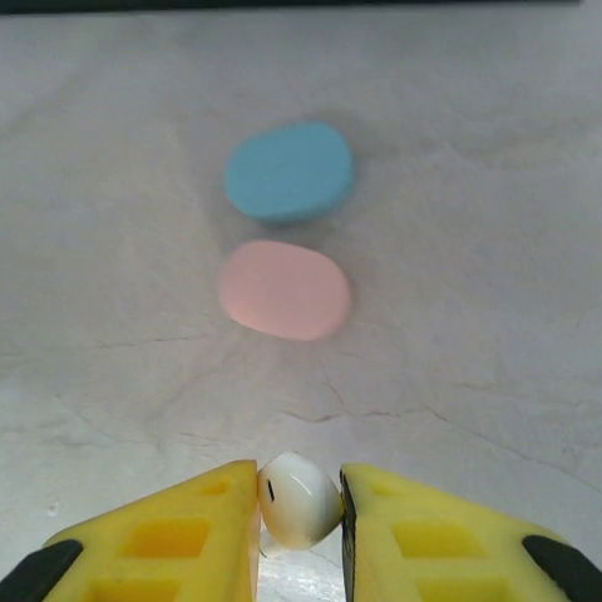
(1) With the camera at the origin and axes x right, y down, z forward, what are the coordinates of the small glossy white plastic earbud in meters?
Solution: (0.001, 0.032, 0.080)
